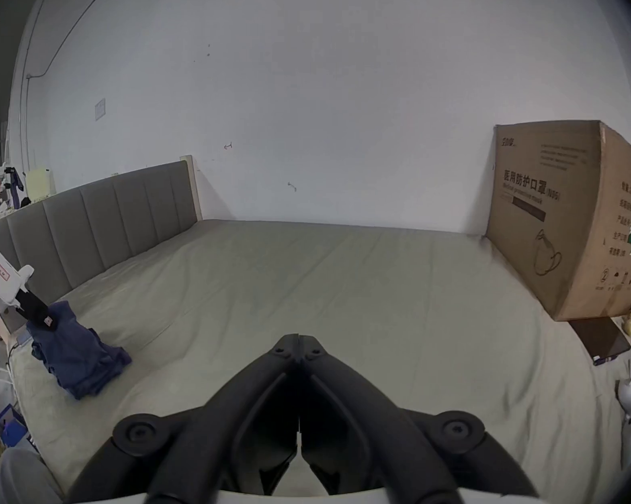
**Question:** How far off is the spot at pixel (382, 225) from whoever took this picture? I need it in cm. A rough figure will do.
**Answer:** 101 cm

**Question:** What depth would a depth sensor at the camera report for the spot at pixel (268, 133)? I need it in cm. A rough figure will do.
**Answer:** 95 cm

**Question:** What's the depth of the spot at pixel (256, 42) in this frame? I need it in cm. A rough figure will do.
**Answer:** 74 cm

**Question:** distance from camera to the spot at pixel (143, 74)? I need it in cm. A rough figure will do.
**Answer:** 88 cm

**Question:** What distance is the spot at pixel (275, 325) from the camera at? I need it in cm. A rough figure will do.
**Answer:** 45 cm

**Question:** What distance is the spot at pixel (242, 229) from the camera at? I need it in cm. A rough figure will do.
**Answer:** 100 cm

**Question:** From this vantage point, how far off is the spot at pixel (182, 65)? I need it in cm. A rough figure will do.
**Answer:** 84 cm

